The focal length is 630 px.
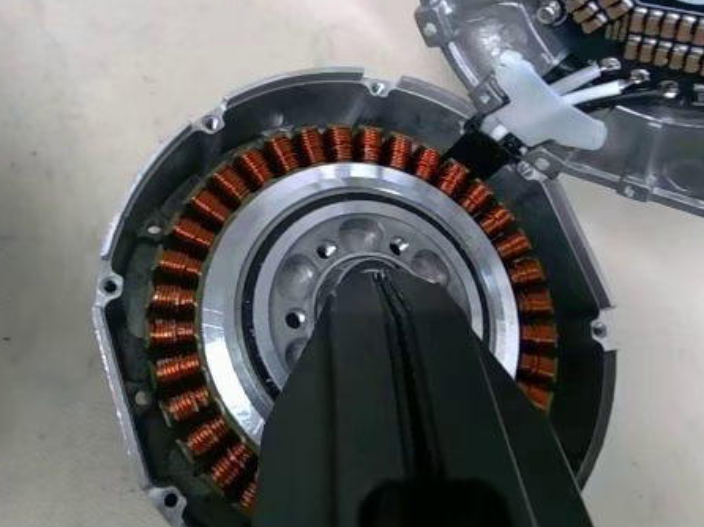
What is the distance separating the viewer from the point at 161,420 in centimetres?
10.1

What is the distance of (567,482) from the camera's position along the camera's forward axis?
6.3 cm

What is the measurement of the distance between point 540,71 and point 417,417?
0.077m

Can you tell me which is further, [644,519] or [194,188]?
[644,519]

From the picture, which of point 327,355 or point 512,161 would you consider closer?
point 327,355

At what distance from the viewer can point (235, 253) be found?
0.111 meters

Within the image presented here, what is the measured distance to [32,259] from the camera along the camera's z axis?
0.396ft

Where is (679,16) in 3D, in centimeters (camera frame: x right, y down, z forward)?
(5.2, -3.9, 9.9)

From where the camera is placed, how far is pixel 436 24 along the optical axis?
11.7cm

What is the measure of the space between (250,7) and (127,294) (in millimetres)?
85

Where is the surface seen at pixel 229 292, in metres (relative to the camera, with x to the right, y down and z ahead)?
(-0.021, 0.005, 0.109)

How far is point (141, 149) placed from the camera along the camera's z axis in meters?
0.133

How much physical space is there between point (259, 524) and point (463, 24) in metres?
0.095

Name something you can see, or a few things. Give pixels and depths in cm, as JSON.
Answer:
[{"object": "grey motor housing", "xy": [149, 317], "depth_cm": 10.5}]

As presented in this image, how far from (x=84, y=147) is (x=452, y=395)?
10.1cm

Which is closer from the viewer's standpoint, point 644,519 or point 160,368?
point 160,368

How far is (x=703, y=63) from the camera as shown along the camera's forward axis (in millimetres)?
101

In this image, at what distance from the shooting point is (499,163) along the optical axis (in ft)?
0.428
